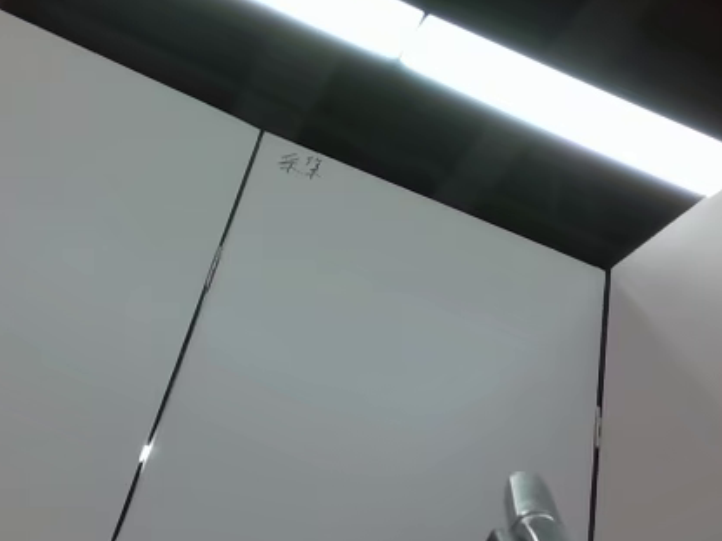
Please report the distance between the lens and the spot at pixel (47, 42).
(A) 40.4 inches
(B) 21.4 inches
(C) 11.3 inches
A
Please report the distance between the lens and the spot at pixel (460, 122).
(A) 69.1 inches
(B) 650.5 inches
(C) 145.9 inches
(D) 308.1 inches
C
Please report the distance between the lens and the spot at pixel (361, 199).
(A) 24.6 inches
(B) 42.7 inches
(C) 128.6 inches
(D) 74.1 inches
B
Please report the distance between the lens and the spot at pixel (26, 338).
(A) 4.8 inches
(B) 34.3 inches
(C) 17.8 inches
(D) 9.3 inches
B
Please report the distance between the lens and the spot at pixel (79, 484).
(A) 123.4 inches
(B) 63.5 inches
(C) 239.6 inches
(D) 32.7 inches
D
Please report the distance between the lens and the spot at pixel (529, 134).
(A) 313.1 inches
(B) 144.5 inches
B
